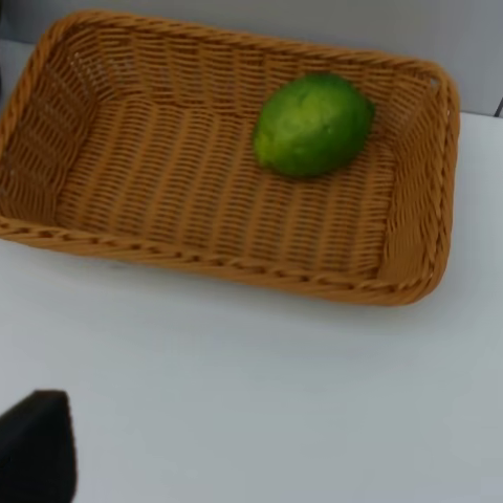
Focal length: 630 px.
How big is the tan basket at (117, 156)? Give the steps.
True size ≈ 29.9 cm
Edges: (3, 113), (452, 193)
Size in pixels = √((452 - 3)² + (193 - 113)²) = 456 px
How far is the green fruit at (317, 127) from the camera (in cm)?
46.2
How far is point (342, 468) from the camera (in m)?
0.386
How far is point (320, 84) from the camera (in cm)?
44.8
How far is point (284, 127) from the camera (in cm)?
44.2
